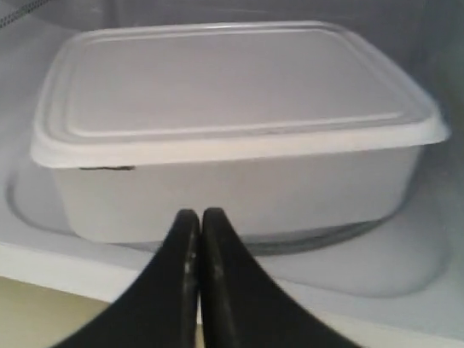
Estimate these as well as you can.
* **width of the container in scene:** 19.0 centimetres.
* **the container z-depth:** 19.6 centimetres.
